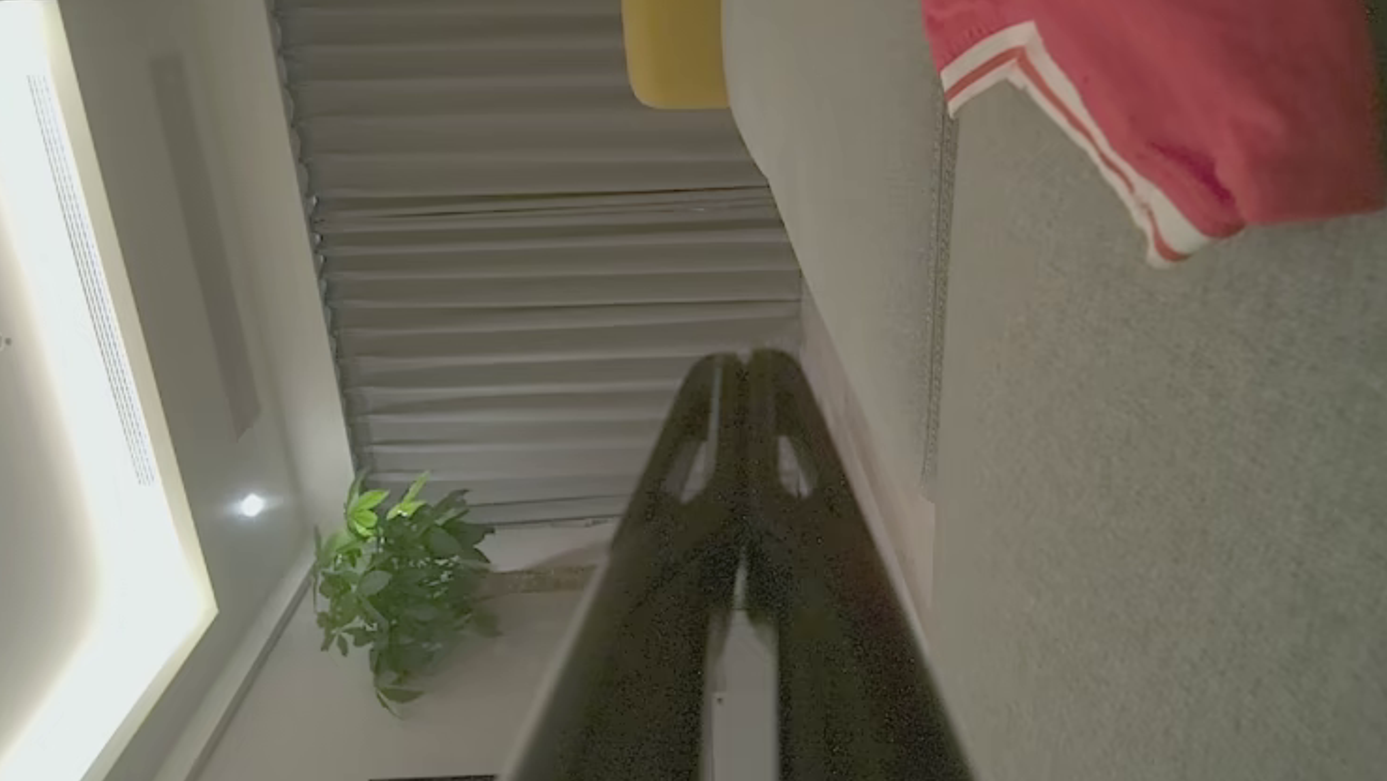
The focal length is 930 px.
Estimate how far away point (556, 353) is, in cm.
403.5
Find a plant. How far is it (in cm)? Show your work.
Position in the image: (404, 564)
Edge pixels: (317, 600), (481, 587)
Span in pixels = √((481 − 317)² + (600 − 587)²) = 165 px
True span ≈ 59.9 cm
Distance from the camera = focal length × true span ÷ span in pixels = 930 × 59.9 ÷ 165 = 337.6 cm
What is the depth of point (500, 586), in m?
3.668
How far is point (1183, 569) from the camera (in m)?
0.204
